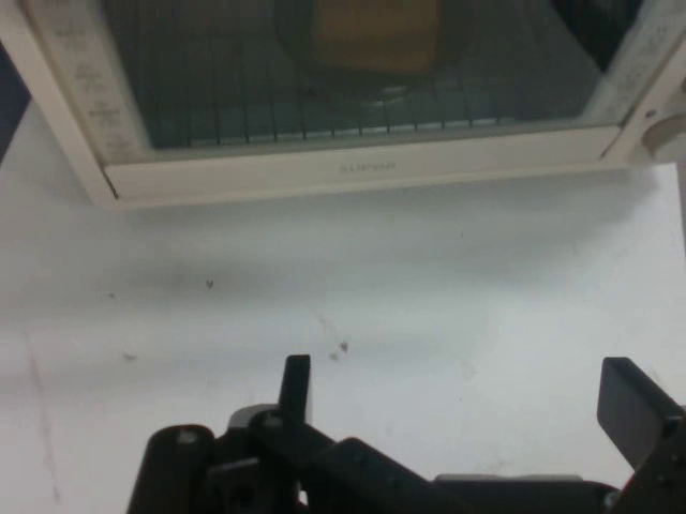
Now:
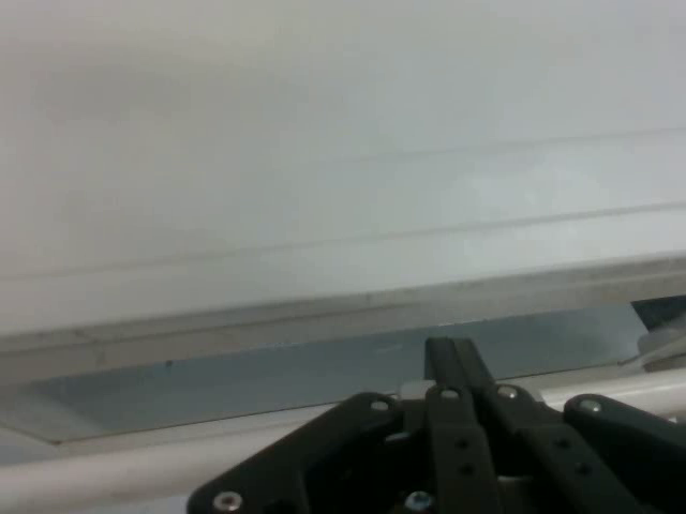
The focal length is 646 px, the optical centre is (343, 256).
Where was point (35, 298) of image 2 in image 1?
out of view
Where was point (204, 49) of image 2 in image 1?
out of view
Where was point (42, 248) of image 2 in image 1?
out of view
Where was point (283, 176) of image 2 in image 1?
out of view
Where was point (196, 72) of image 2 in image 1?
out of view
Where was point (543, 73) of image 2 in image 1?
out of view
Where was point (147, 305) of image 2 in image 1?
out of view
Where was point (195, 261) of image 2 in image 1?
out of view
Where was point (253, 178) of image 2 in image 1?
out of view
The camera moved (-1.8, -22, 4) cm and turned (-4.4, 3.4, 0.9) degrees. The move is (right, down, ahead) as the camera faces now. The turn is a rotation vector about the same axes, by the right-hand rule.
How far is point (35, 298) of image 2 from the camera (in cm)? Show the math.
In image 1: out of view, so can't triangulate
Depth ≈ 21.5 cm
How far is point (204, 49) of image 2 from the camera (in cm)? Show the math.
In image 1: out of view, so can't triangulate
Depth ≈ 25.4 cm
